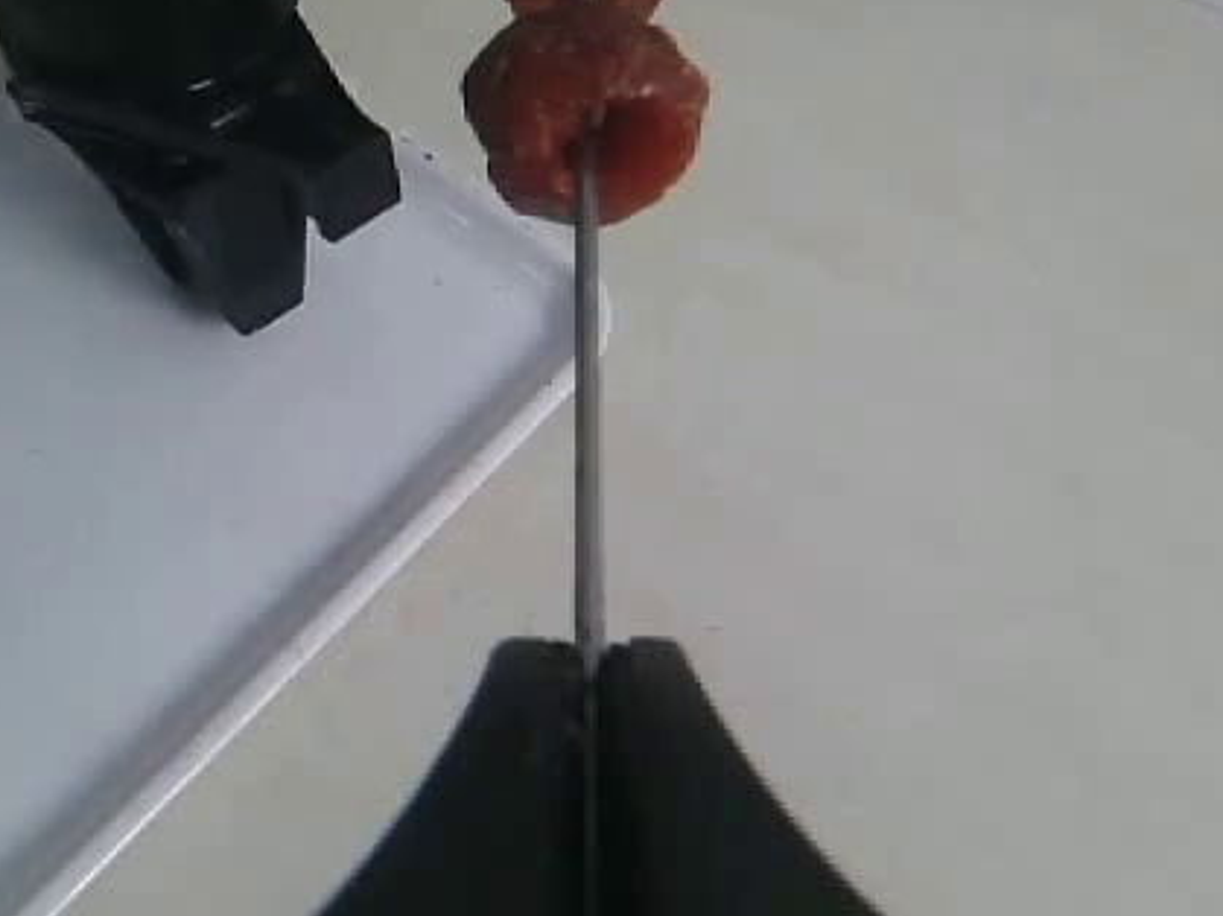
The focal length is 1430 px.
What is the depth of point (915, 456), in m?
0.416
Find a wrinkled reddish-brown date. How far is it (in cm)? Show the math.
Position in the image: (579, 68)
Opposite edges: (497, 185), (671, 38)
Apparent span = √((671 − 497)² + (185 − 38)²) = 228 px
Actual span ≈ 2.1 cm
Distance from the camera = focal length × actual span / apparent span = 1430 × 2.1 / 228 = 13.2 cm
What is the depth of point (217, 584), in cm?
36.6
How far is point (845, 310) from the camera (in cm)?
44.4
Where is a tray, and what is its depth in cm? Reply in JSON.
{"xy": [4, 526], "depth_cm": 36.8}
